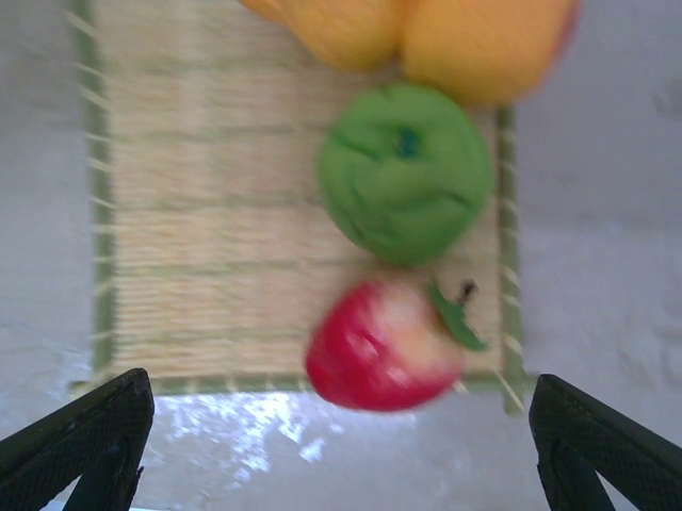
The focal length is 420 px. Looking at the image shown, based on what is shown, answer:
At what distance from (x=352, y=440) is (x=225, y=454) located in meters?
0.07

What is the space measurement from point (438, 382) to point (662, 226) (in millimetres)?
148

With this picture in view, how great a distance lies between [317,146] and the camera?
0.21 meters

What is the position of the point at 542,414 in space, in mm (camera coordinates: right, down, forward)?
(44, 35, 89)

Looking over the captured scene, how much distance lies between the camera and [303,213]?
214 millimetres

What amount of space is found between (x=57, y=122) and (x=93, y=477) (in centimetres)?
21.0

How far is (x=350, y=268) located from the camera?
21.4 centimetres

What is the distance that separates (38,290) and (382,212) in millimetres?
199

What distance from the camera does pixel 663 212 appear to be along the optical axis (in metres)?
0.21

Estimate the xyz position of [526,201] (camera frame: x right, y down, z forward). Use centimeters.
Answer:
(9.5, -2.6, 21.2)

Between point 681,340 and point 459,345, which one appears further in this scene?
point 681,340

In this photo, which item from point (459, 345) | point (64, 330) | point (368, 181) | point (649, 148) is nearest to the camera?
point (368, 181)

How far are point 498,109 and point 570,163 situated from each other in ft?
0.15

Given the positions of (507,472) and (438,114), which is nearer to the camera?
(438,114)

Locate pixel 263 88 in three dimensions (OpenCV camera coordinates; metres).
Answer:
(-0.038, -0.083, 0.211)

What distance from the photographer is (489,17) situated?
138 mm

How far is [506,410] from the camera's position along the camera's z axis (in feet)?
0.72

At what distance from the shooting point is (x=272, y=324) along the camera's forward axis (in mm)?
216

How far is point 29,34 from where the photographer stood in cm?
22.0

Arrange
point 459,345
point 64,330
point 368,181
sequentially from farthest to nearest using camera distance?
point 64,330 > point 459,345 > point 368,181

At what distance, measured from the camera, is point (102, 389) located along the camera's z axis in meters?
0.08

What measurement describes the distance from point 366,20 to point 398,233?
0.08 metres
